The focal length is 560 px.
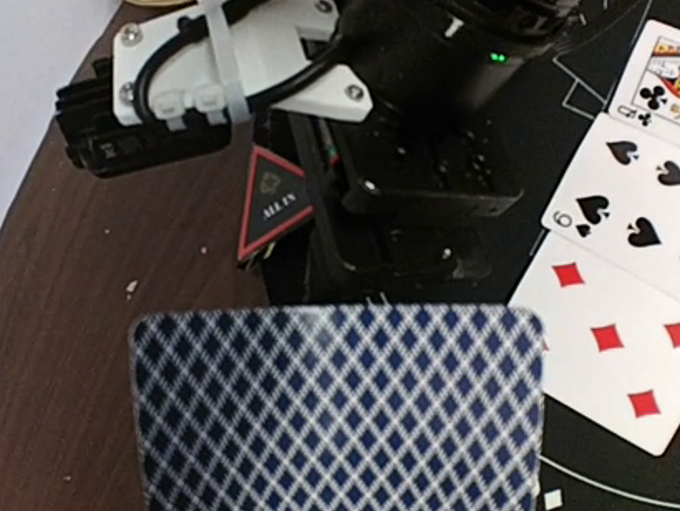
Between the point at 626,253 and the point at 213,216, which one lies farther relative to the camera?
the point at 213,216

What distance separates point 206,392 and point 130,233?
282mm

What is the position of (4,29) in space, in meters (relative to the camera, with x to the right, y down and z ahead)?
(-0.255, -0.171, 0.348)

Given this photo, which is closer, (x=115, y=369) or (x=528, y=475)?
(x=528, y=475)

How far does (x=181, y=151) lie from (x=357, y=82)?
0.058m

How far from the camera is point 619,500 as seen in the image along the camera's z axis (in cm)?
18.3

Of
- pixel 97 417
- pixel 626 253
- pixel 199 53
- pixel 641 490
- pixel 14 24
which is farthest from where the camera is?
pixel 14 24

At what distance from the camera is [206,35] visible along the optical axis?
0.154 m

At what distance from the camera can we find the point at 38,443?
314 mm

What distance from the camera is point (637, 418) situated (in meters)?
0.189

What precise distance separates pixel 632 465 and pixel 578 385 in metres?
0.039

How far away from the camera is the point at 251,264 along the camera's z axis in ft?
0.910

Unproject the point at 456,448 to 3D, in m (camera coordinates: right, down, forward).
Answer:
(0.015, 0.025, 0.069)

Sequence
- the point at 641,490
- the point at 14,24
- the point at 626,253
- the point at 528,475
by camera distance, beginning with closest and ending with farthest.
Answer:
1. the point at 528,475
2. the point at 641,490
3. the point at 626,253
4. the point at 14,24

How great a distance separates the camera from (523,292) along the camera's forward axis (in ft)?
0.726

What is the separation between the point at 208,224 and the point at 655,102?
23.7 centimetres

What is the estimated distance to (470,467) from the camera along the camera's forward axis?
0.069 metres

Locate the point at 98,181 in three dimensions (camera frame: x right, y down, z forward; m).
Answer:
(-0.165, -0.050, 0.355)

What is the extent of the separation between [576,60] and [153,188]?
25.0 cm

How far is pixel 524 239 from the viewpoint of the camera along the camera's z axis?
0.228m

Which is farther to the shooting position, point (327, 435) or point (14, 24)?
point (14, 24)

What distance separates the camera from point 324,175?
17.1cm

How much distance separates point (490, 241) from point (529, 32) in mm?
111
